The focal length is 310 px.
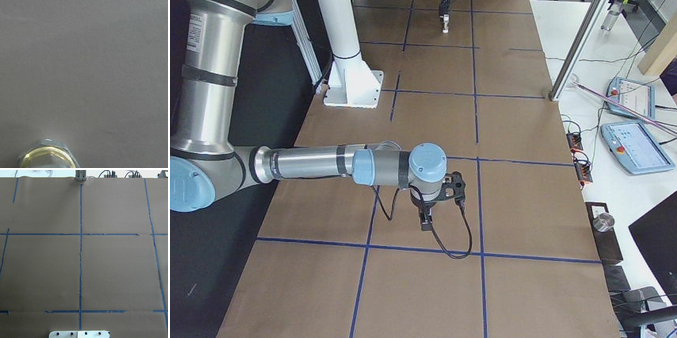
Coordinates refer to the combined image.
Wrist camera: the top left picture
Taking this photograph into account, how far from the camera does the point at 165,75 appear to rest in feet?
0.782

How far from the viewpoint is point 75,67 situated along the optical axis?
227mm

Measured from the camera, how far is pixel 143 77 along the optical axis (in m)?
0.236

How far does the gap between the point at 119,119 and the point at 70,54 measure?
0.060 metres

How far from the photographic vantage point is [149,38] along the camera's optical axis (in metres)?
0.235

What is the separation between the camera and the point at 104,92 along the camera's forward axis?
23.1cm

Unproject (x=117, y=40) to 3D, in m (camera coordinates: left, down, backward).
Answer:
(-0.024, -0.032, -0.231)

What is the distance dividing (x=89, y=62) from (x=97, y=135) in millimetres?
54

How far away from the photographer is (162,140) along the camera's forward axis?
24.1 centimetres

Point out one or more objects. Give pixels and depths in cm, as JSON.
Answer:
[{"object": "brass nut", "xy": [48, 154], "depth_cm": 21.5}]

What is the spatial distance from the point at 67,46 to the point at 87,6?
0.032 m

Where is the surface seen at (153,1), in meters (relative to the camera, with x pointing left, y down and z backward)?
(-0.050, -0.060, -0.234)

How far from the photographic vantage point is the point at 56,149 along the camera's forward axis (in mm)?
221

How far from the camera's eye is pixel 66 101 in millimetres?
227

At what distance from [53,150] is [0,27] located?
9.6 centimetres
